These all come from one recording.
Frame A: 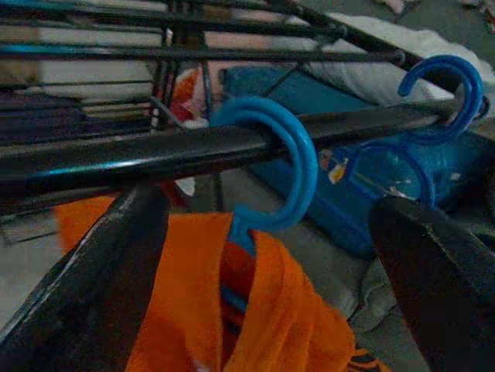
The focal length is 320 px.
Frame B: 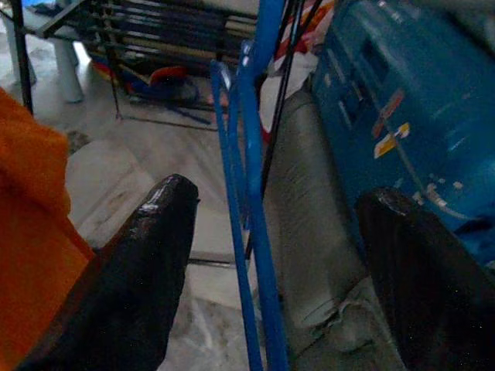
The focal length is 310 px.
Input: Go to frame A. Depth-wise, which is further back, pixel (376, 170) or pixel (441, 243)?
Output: Pixel (376, 170).
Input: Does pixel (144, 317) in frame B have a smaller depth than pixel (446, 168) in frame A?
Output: Yes.
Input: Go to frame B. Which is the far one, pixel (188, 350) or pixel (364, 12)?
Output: Pixel (188, 350).
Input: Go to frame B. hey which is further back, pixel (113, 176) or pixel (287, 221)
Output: Pixel (113, 176).
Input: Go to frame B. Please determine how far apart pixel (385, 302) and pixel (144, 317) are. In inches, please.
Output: 2.4 inches.
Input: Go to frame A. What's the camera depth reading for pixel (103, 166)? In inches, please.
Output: 3.6 inches.
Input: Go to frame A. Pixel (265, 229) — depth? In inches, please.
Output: 5.0 inches.
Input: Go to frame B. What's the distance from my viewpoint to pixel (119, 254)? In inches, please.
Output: 2.4 inches.
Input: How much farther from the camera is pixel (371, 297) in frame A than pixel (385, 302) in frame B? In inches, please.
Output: 17.9 inches.
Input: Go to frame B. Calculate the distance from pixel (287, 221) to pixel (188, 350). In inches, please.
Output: 14.6 inches.
